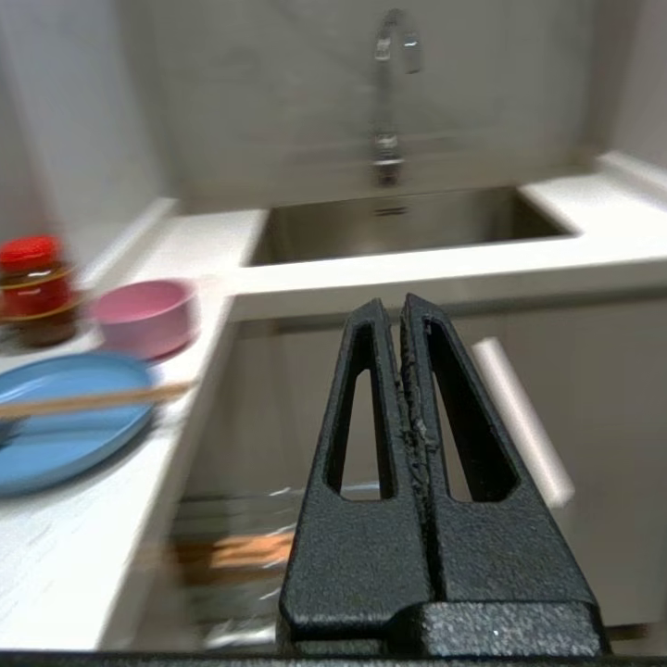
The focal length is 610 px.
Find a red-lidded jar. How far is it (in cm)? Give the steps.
Location: (39, 299)
Edges: (26, 237), (47, 346)
Apparent size = √((47 − 26)² + (346 − 237)²) = 111 px
Actual size ≈ 12.3 cm
Depth = focal length × actual size / apparent size = 610 × 12.3 / 111 = 67.6 cm
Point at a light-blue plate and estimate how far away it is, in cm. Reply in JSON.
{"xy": [68, 441], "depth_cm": 50.8}
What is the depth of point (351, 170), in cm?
131.1
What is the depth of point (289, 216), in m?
1.266
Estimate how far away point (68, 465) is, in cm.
45.2
